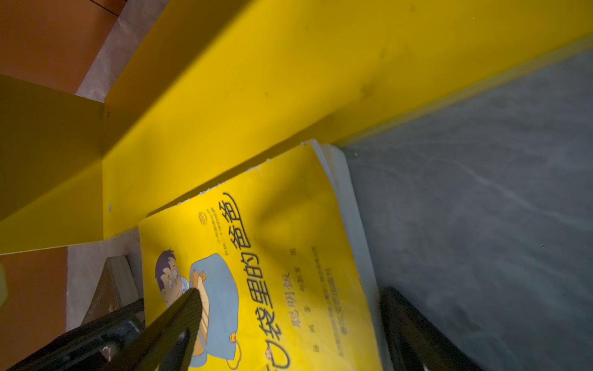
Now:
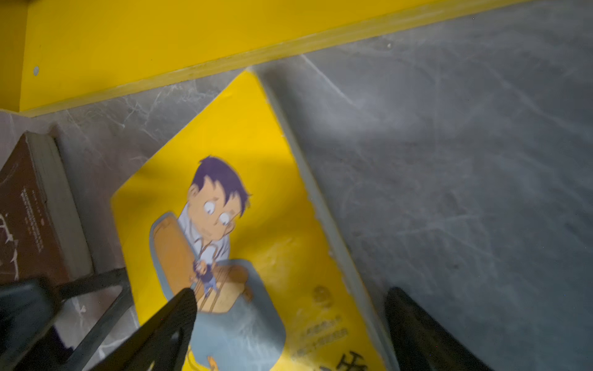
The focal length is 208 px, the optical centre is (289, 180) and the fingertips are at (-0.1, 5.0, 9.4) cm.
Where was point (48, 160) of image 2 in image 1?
[123, 278]
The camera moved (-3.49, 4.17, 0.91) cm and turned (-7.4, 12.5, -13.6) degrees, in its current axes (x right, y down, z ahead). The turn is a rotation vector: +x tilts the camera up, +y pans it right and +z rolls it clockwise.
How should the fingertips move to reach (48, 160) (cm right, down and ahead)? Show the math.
Match in image 1: (123, 278)
Lens distortion: small, but non-square pixels can throw off triangulation
Estimated depth ≈ 19.6 cm
Right of the camera ≈ -22.9 cm
Down from the camera ≈ -1.7 cm
From the fingertips = (right, down, depth) - fingertips = (-22.9, -1.7, 19.6) - (-0.1, 5.0, 9.4) = (-22.8, -6.7, 10.2) cm
Between the fingers? no
